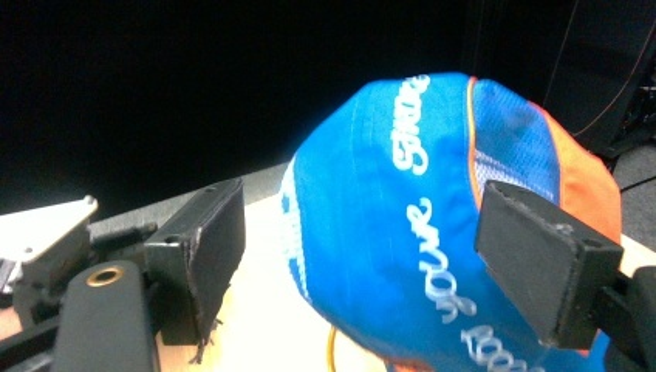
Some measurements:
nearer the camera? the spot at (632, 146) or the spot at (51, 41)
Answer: the spot at (51, 41)
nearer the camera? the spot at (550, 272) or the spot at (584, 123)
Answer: the spot at (550, 272)
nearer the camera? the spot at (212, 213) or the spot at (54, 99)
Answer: the spot at (212, 213)
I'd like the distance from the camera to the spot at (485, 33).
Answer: 123.2 centimetres
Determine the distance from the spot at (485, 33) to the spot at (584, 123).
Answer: 51.0 centimetres
